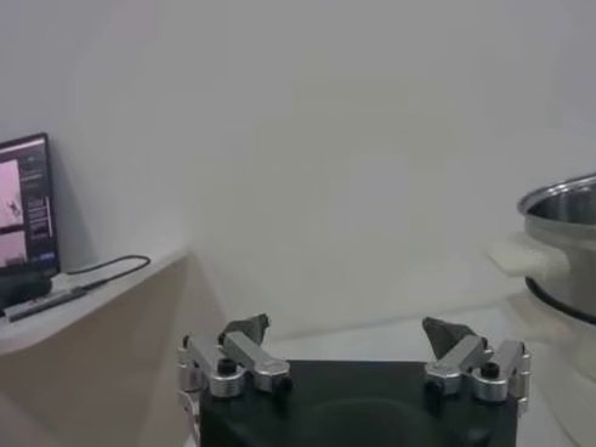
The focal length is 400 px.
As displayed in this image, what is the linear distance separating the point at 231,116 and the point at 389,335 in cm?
45.6

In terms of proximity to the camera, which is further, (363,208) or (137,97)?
(137,97)

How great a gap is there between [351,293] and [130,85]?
54.4 centimetres

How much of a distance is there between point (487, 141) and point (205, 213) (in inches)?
19.56

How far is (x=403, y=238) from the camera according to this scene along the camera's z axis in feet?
2.17

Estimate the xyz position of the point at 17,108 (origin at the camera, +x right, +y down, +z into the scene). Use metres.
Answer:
(-0.533, -0.218, 0.808)

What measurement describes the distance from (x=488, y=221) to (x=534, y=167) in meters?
0.11

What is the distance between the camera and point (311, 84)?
2.201ft

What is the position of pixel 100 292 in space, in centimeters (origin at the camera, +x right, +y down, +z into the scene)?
(-25.0, 8.7, 52.6)

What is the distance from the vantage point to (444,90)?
620mm

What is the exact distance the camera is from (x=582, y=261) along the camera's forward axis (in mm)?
279

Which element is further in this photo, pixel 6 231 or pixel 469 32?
pixel 6 231

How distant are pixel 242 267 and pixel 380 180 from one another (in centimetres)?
29.3

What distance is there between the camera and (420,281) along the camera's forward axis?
66.2 cm

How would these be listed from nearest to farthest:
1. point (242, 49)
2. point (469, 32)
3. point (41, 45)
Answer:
point (469, 32) < point (242, 49) < point (41, 45)

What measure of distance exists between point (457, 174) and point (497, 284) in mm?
194

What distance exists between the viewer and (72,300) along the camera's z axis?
508mm

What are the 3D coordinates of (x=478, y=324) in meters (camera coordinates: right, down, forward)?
(0.280, 0.157, 0.594)

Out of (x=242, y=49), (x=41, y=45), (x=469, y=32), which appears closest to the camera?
(x=469, y=32)

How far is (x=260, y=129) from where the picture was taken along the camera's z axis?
701 mm

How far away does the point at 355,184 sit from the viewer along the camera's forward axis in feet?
2.21

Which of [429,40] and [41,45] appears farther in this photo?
[41,45]

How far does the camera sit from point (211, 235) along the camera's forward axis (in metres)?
0.75
